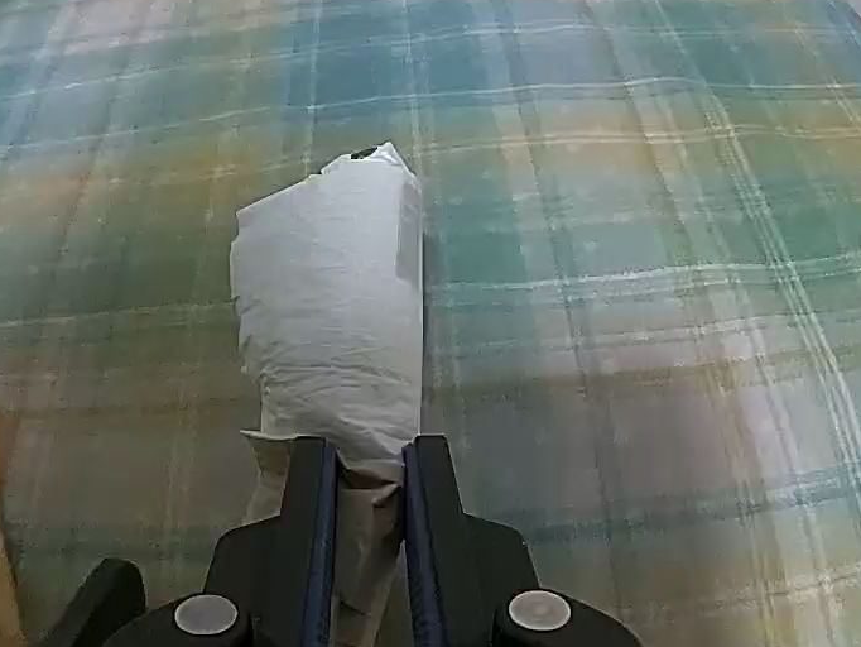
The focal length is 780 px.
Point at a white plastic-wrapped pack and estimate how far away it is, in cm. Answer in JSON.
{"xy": [325, 259], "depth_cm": 13.8}
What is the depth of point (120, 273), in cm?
19.5
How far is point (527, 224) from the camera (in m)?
0.190
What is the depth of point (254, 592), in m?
0.084
